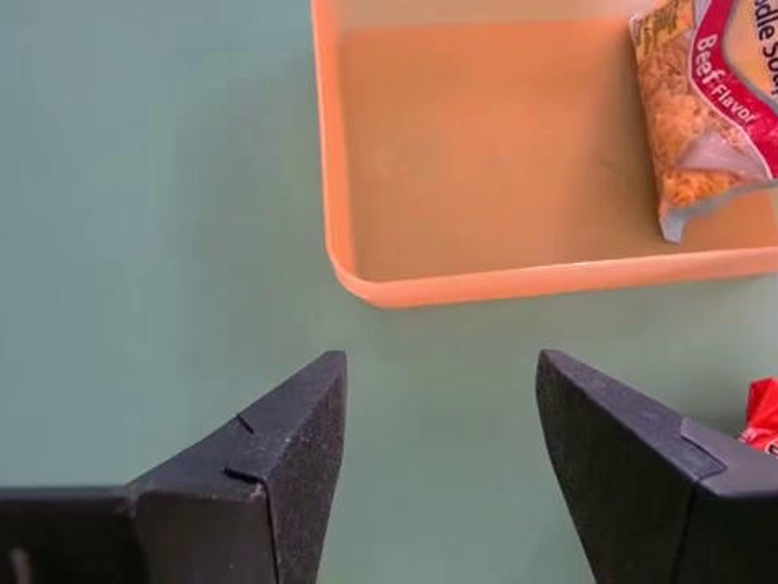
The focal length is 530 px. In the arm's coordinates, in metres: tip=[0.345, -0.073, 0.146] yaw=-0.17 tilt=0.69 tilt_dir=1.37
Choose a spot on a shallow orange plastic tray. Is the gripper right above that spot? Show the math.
Shallow orange plastic tray: pixel (506, 279)
Where the gripper would land: (420, 434)
Offset right in the image ≈ 0.030 m
Offset up in the image ≈ 0.054 m
Image right, in the arm's axes = (cos(yaw), sin(yaw)) = (cos(-0.17), sin(-0.17)) = (0.986, -0.169)
Image up, in the arm's axes = (-sin(yaw), cos(yaw)) = (0.169, 0.986)
Move = offset right × image right + offset up × image up = 0.030 × (0.986, -0.169) + 0.054 × (0.169, 0.986) = (0.039, 0.048) m
Goal = tip + move = (0.345, -0.073) + (0.039, 0.048) = (0.384, -0.025) m
Distance to move = √(0.039² + 0.048²) = 0.062 m
Lined up (within 0.02 m)? 0.062 ≥ 0.02, so no
